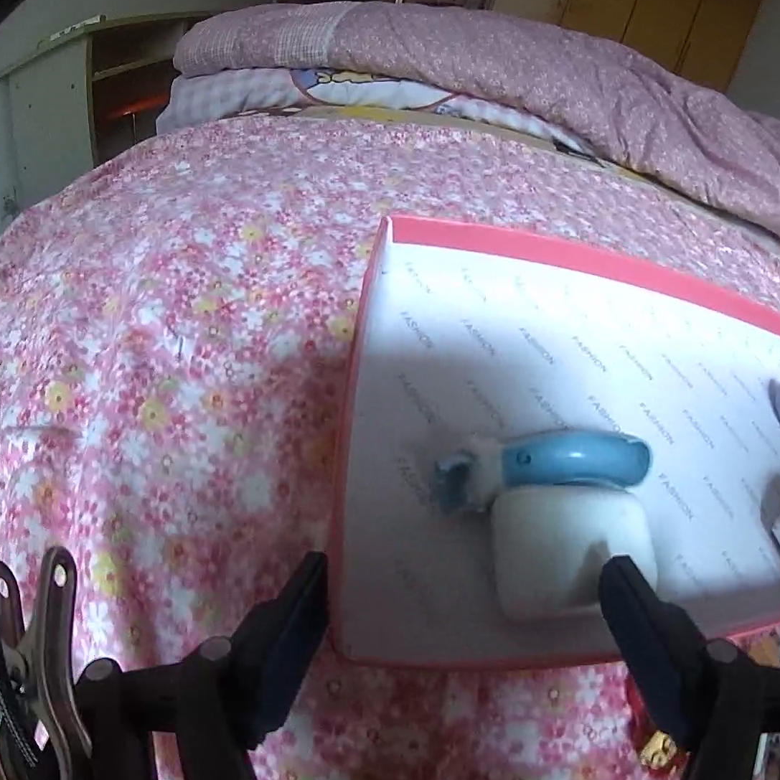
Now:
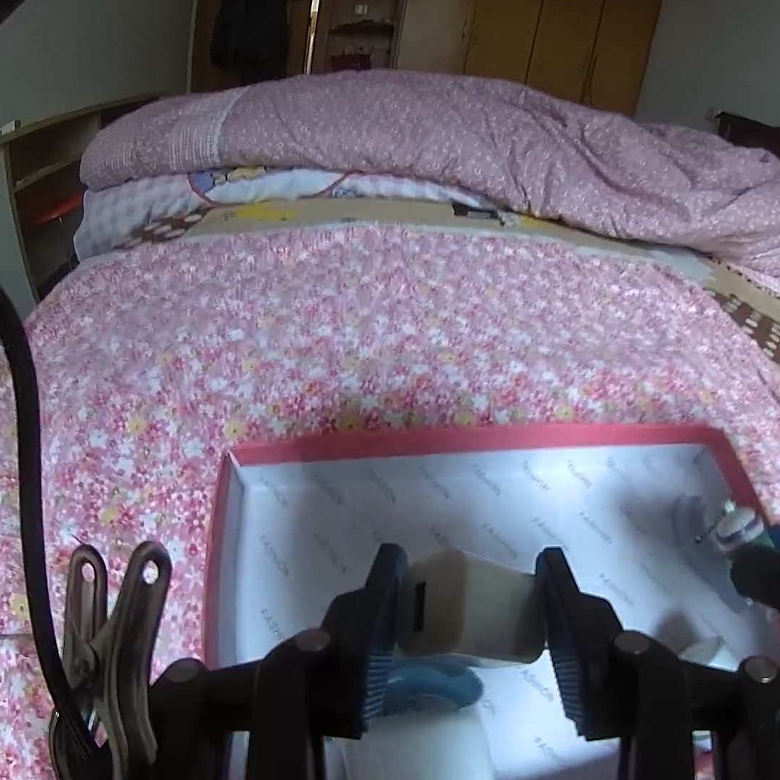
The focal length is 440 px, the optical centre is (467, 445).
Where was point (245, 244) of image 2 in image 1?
[358, 126]
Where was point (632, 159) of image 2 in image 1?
[731, 136]
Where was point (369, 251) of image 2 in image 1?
[487, 153]
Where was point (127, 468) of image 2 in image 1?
[234, 268]
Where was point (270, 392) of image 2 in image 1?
hidden
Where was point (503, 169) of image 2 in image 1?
[608, 119]
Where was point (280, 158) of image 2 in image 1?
[391, 66]
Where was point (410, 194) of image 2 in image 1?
[514, 124]
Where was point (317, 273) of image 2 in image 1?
[438, 158]
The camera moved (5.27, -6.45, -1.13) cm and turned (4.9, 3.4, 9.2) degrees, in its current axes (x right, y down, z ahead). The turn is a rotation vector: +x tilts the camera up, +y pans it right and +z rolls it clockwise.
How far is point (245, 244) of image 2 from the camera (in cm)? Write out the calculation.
In image 1: (358, 126)
Lens distortion: too large to triangulate
Estimated depth ≈ 39.9 cm
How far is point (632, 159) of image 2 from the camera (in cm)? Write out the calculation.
In image 1: (731, 136)
Lens distortion: too large to triangulate
Estimated depth ≈ 59.5 cm
